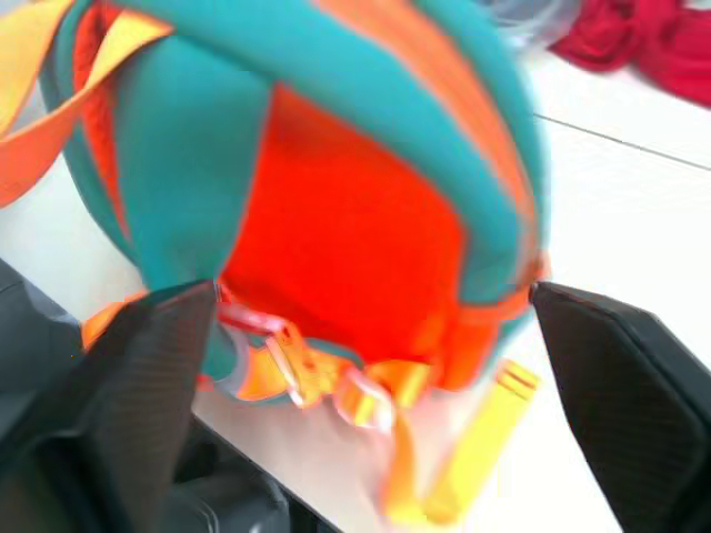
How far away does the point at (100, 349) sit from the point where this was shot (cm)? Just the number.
6.7
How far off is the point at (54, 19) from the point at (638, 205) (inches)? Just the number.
13.8
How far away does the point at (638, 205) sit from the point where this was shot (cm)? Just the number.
31.5
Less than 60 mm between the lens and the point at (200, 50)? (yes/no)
no
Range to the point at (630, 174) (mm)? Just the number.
331
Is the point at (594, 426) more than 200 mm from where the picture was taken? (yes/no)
no
